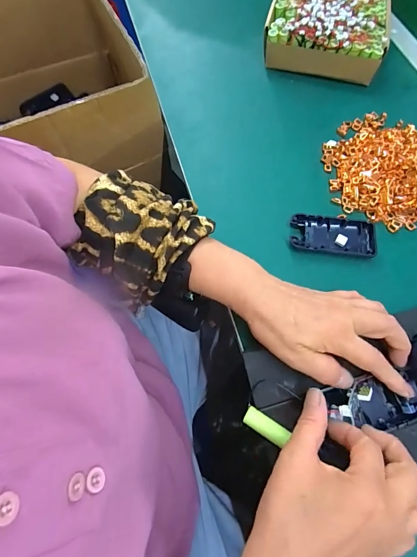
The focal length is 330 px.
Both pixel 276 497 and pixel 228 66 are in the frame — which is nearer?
pixel 276 497

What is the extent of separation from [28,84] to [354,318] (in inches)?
25.90

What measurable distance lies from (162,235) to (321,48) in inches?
14.30

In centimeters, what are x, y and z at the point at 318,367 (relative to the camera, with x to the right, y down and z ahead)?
(8.9, 6.8, 26.6)

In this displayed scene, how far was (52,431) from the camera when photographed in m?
0.20

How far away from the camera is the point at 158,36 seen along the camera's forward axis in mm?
492

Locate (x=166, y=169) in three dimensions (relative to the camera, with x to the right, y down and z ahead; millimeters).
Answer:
(-67, -182, 528)

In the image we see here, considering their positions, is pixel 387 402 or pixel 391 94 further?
pixel 391 94

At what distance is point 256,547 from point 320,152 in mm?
393

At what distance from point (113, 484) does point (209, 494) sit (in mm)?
358

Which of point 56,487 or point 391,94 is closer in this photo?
point 56,487

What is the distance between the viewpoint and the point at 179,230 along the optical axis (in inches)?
11.49

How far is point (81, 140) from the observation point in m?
0.41

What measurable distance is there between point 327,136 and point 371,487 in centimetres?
38.1

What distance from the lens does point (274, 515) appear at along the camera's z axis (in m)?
0.23

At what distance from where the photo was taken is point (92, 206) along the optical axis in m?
0.29

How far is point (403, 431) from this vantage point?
0.28 meters

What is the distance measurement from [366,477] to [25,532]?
18.9 cm

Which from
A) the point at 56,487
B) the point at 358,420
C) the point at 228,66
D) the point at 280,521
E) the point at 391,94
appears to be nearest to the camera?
the point at 56,487

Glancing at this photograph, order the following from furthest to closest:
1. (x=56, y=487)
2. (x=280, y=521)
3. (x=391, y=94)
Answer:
(x=391, y=94)
(x=280, y=521)
(x=56, y=487)

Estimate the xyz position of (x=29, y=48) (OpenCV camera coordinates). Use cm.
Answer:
(-29.1, -37.8, 51.5)

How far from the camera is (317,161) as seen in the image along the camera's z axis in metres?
0.40

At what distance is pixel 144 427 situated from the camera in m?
0.28
